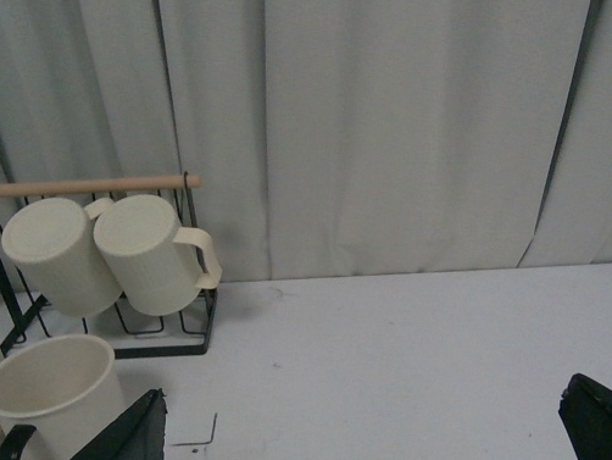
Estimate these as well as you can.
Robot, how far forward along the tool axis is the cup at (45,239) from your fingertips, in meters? 0.309 m.
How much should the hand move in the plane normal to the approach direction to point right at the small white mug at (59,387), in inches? Left 8.8 in / down 8.6 in.
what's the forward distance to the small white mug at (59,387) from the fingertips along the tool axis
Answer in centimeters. 24.0 cm.
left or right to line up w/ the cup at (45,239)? Left.
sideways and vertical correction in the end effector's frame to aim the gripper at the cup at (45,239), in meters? Left 0.237 m / down 0.110 m.
